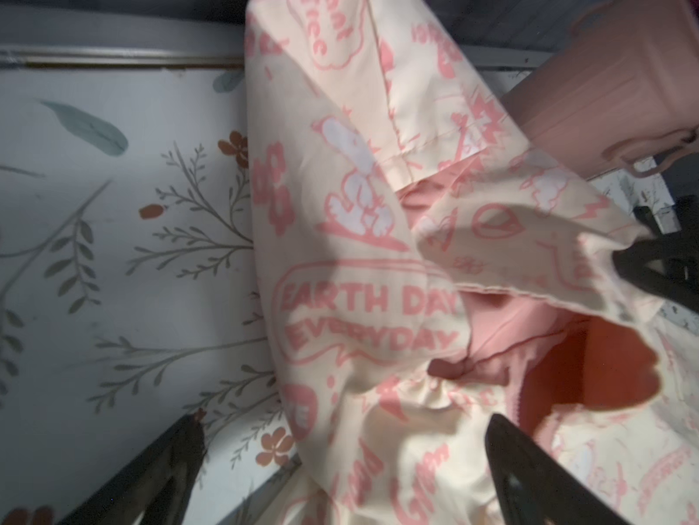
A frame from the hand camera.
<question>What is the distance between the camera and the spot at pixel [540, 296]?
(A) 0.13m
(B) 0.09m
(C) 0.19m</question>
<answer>A</answer>
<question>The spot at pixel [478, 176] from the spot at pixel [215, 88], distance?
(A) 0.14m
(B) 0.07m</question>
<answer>A</answer>
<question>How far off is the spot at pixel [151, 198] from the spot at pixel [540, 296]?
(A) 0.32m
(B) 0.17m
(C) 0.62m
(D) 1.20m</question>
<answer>B</answer>
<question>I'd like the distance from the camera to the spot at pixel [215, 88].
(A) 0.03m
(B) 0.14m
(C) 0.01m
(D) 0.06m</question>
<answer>B</answer>
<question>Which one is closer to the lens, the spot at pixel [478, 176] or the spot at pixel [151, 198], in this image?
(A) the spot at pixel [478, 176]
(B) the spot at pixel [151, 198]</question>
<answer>B</answer>
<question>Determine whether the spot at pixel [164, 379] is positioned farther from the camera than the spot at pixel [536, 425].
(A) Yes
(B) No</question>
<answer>B</answer>
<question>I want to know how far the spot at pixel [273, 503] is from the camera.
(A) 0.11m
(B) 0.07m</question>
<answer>A</answer>
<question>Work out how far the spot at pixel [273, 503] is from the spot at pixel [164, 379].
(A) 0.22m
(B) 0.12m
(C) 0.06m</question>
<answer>C</answer>
